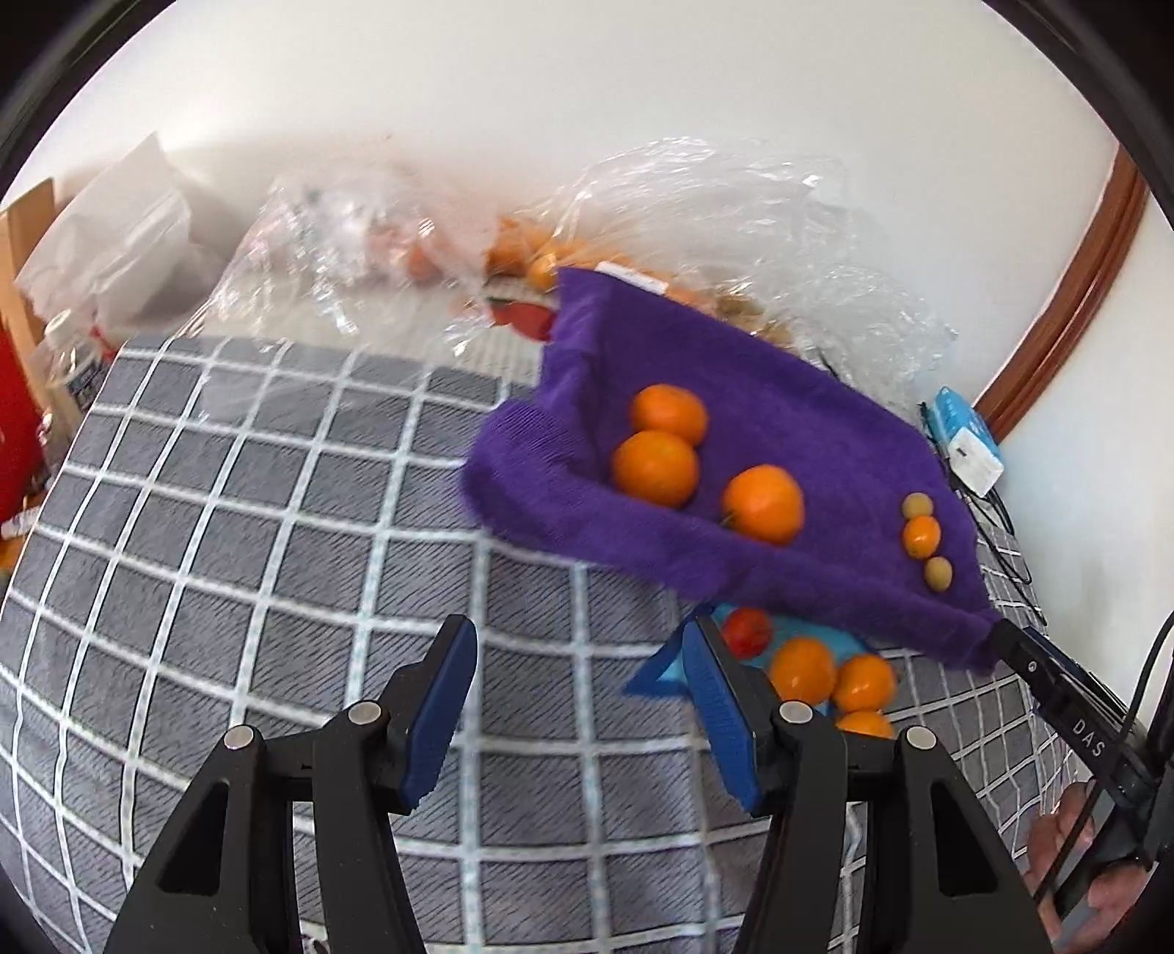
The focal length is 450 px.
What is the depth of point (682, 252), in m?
0.336
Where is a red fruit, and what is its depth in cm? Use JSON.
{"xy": [748, 630], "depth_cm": 17.6}
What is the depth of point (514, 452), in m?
0.169
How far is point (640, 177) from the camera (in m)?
0.296
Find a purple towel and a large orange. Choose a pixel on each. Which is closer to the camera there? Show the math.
Purple towel: pixel (536, 472), depth: about 16.7 cm
Large orange: pixel (654, 465), depth: about 19.8 cm
Depths: 16.7 < 19.8
Closer to the camera: purple towel
